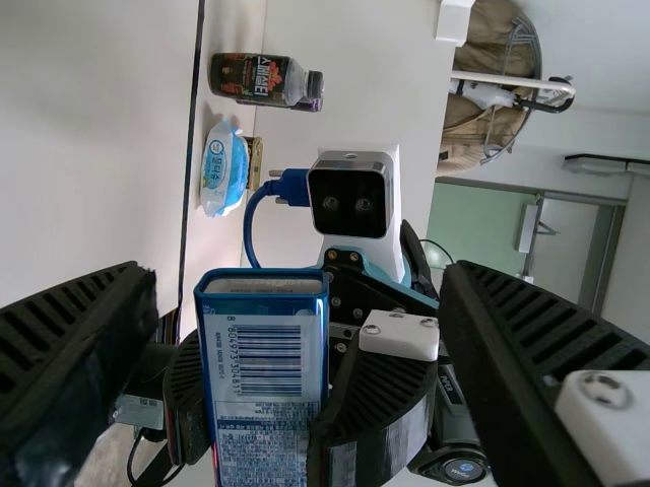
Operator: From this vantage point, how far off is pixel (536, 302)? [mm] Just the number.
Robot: 89
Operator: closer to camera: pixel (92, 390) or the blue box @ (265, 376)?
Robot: pixel (92, 390)
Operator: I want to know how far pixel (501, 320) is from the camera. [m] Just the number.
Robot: 0.086
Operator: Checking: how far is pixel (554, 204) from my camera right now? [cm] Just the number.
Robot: 256.8
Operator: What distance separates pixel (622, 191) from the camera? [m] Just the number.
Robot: 2.492
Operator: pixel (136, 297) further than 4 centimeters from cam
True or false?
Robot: true
